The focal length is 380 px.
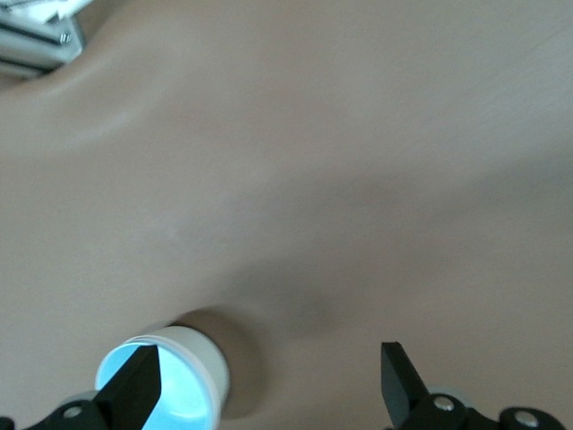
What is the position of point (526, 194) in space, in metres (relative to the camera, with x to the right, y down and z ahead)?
(0.180, -0.015, 0.275)

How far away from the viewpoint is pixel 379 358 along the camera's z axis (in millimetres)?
330

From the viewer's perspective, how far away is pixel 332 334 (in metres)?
0.342

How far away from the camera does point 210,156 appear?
35.3 cm

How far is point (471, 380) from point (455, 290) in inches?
3.07

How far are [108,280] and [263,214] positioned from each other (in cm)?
19.7

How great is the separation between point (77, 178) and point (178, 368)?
0.226 meters

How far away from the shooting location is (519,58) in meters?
0.264

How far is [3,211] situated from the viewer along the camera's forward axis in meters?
0.438

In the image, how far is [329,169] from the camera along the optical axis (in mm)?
320

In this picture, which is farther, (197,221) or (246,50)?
(197,221)

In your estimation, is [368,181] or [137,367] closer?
[137,367]

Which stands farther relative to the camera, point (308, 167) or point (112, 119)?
point (112, 119)

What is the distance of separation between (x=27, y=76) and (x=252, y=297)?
321 mm

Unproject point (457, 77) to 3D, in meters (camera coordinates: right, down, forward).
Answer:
(0.129, -0.104, 0.278)

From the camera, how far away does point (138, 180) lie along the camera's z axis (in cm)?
38.1

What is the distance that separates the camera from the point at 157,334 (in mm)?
348

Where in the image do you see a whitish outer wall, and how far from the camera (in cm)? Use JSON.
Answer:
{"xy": [206, 373], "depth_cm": 32.6}

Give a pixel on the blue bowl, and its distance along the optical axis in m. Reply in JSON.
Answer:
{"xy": [184, 394], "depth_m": 0.353}
